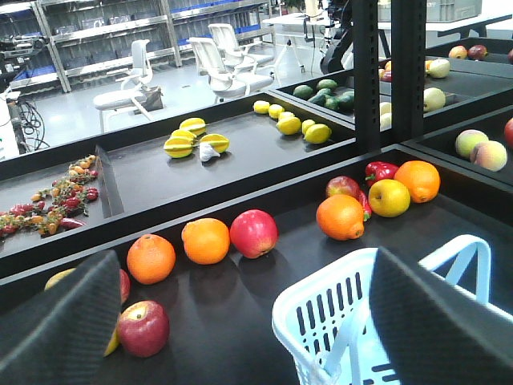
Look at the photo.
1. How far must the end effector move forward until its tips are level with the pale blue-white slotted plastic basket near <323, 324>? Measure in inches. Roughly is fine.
12 in
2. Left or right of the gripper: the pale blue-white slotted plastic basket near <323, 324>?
right
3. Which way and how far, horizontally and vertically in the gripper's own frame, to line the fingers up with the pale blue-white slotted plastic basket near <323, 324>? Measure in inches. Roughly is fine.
right: 4 in, down: 12 in
